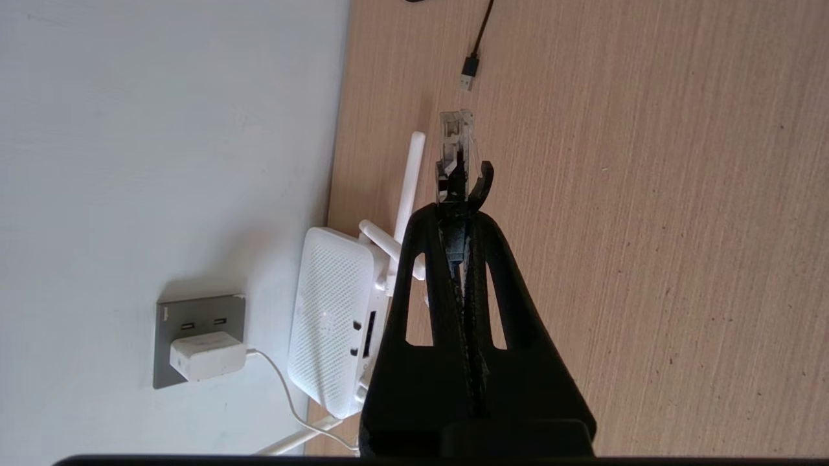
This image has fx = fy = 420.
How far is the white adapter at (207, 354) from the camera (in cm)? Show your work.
Physical span ≈ 4.4 cm
Edge pixels: (204, 334), (212, 376)
Span in pixels = √((212 - 204)² + (376 - 334)²) = 43 px
Depth = focal length × physical span / span in pixels = 420 × 4.4 / 43 = 43.0 cm
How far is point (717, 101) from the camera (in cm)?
28.8
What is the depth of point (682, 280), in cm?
30.2
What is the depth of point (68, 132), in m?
0.33
